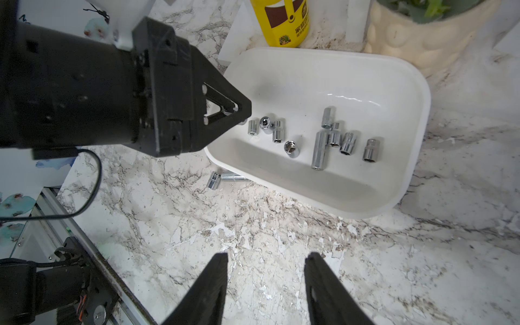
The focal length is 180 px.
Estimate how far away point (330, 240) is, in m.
0.230
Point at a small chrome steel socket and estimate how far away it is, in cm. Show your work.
Location: (371, 153)
Edge pixels: (369, 162), (373, 138)
Size in pixels = sqrt((373 - 369)^2 + (162 - 138)^2) = 24 px
Real size: about 2.8 cm
Distance from the camera = focal length * real size / size in pixels = 180 * 2.8 / 24 = 21.0 cm
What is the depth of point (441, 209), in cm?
19.9
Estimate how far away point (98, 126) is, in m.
0.090
